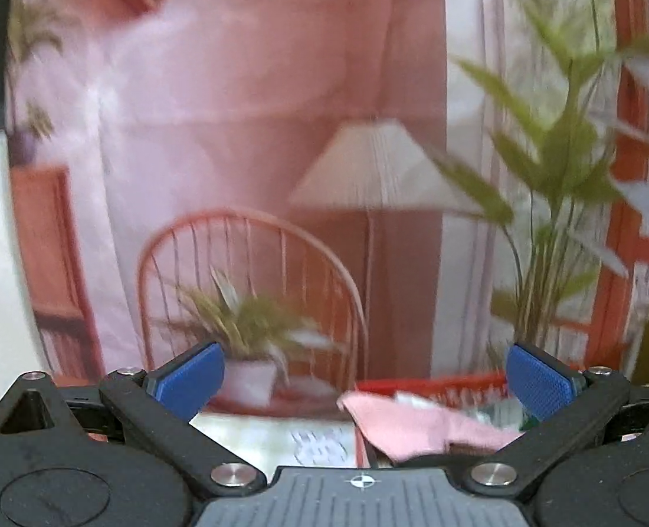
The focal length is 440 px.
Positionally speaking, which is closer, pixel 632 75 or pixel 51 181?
pixel 632 75

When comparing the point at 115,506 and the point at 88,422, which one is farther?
the point at 88,422

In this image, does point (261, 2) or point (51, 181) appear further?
point (51, 181)

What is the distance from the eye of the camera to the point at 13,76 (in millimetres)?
599

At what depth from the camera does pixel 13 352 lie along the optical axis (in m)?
0.837

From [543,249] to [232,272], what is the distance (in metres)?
0.473

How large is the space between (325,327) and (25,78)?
701 mm

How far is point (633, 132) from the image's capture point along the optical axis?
1.637 ft

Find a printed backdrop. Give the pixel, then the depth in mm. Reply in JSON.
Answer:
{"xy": [277, 77], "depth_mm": 551}

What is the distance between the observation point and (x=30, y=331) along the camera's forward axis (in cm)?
80.4

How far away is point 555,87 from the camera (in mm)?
504

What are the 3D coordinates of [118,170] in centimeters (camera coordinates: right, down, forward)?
(-33.3, -14.4, 63.1)

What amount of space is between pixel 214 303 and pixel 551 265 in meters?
0.530

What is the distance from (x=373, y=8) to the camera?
504 millimetres

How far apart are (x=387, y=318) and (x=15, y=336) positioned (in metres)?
0.849

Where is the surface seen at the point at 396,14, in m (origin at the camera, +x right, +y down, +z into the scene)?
(0.090, -0.330, 0.502)

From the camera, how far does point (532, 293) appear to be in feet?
2.047

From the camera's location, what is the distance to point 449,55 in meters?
0.510
